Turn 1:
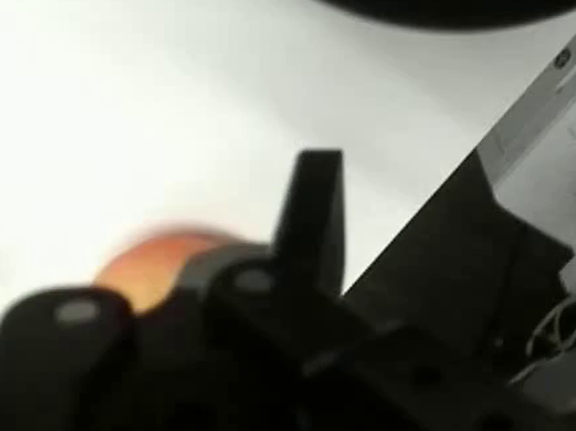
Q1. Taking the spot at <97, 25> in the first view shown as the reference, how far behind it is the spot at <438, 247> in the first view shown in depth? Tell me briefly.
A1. Approximately 1.10 m.

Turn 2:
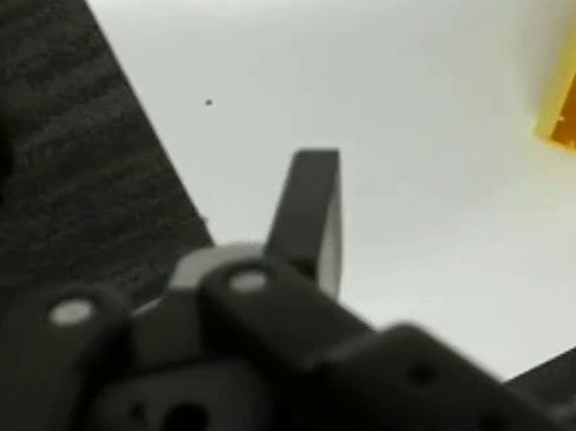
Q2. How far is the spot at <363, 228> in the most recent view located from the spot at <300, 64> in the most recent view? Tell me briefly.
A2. Around 0.05 m, point to point.

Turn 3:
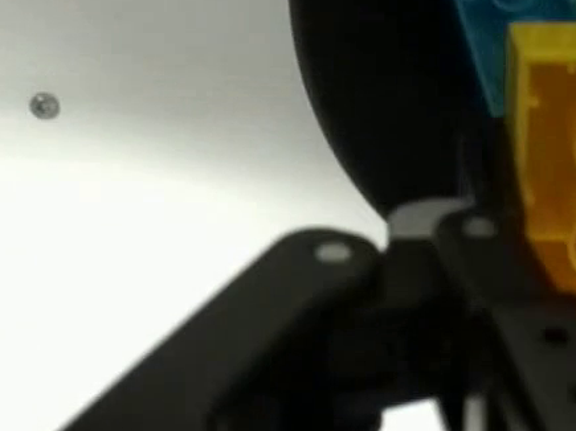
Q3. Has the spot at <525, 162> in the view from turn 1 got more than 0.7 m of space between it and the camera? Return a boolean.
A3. True

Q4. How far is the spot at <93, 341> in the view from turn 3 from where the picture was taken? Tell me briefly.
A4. Around 0.32 m.

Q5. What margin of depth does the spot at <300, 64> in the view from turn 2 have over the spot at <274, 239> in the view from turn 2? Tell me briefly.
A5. Close to 0.16 m.

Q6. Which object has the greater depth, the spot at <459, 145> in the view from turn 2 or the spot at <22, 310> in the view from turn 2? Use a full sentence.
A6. The spot at <459, 145> in the view from turn 2 is the farther one.

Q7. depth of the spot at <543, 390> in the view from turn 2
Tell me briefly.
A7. It's roughly 1.19 m from the lens.

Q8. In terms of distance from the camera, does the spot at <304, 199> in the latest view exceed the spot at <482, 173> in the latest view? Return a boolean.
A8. True

